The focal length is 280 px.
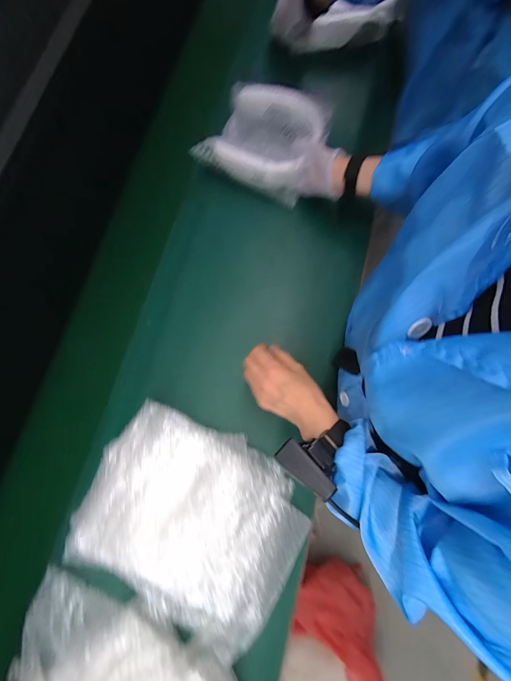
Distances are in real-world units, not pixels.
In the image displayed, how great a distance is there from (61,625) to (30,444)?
0.57 metres

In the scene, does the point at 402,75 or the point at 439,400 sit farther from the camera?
the point at 402,75

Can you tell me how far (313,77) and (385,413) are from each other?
76.9 centimetres

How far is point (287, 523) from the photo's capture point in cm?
43.0

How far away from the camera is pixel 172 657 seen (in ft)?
1.26

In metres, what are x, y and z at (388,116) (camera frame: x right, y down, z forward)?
(0.309, -0.520, 0.643)

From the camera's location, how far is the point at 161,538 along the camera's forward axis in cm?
41.2

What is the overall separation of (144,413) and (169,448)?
0.07 metres

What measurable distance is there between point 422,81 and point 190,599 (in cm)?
103.8

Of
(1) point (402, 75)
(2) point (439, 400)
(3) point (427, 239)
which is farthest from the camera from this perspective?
(1) point (402, 75)

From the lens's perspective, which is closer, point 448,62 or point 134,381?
point 134,381

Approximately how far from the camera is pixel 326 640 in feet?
2.78

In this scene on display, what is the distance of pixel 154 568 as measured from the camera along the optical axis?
1.334ft

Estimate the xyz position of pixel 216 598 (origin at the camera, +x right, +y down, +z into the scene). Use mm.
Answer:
(-57, 375, 403)

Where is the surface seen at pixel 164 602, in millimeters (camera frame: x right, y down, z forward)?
(-133, 384, 405)

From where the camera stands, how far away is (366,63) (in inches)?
23.98

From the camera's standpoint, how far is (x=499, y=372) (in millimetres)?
141

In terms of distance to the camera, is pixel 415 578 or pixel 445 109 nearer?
pixel 415 578

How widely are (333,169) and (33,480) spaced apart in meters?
1.12

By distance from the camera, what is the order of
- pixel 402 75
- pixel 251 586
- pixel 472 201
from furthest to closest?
pixel 402 75
pixel 251 586
pixel 472 201

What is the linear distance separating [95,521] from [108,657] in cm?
17.9

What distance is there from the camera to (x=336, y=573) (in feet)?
2.97

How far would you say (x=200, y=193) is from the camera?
60.3 centimetres
